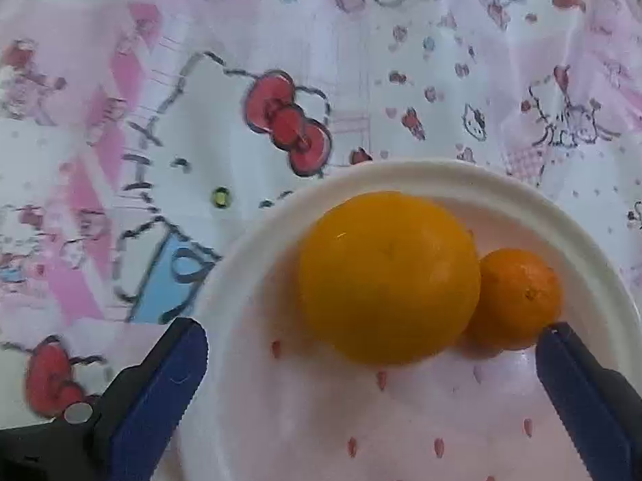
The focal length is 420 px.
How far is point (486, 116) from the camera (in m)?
0.211
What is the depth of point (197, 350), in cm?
10.3
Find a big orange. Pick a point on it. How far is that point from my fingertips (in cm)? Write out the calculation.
Where the fingertips would meet: at (369, 318), depth ≈ 13.1 cm
Big orange: at (388, 267), depth ≈ 13.3 cm
Forward = object depth − fingertip depth = 13.3 − 13.1 = 0.2 cm
Right of the fingertips ≈ 0.6 cm
Down from the fingertips ≈ -1.6 cm
Total distance = √(forward² + right² + down²) = √(0.2² + 0.6² + (-1.6)²) = 1.7 cm
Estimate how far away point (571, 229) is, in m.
0.182
